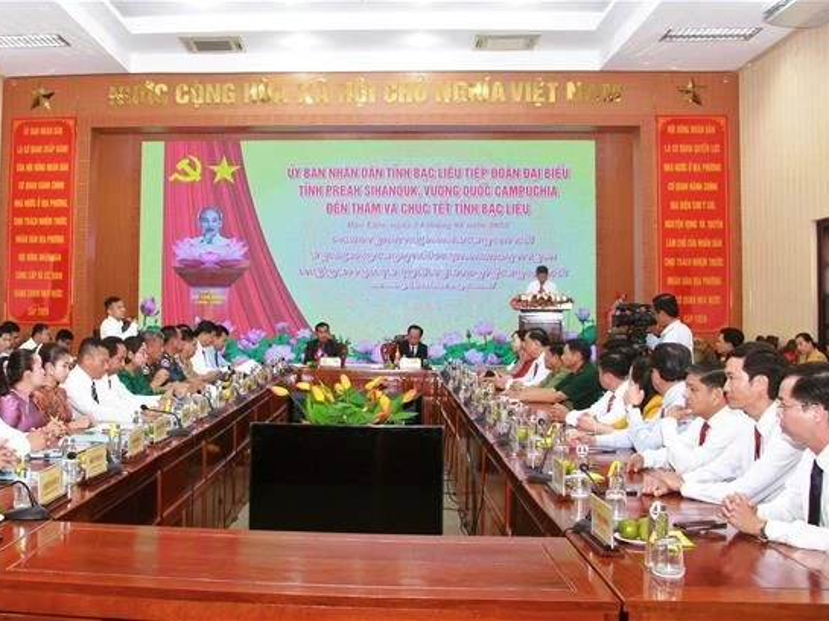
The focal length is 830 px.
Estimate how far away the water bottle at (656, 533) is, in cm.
143.8
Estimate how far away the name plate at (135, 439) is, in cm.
265.8
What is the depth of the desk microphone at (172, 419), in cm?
317.8
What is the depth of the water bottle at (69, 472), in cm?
209.4
